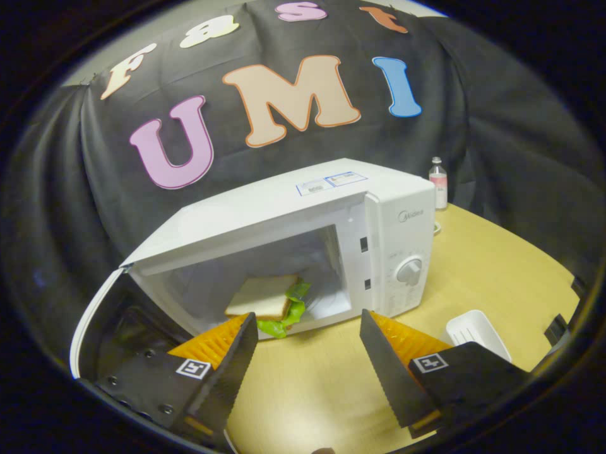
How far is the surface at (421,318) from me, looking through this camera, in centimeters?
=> 26.7 cm
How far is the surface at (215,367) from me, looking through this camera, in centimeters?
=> 6.5 cm
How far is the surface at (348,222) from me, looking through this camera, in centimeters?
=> 22.2 cm
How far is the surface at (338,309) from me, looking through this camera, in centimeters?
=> 30.6 cm
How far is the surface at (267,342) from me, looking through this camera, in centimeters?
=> 31.0 cm
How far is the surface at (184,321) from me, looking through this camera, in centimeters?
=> 25.6 cm
